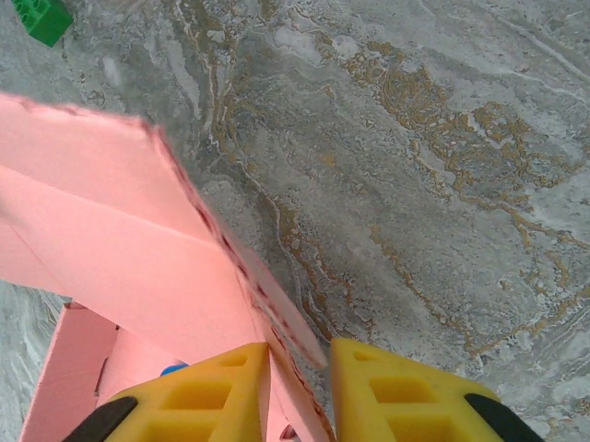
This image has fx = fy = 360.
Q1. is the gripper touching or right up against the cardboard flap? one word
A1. yes

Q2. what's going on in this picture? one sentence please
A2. a yellow gripper is at the raised flap of a pink cardboard box on a grey marbled surface, with a small green block off in the corner.

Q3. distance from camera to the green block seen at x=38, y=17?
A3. about 29.3cm

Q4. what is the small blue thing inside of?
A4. the pink box

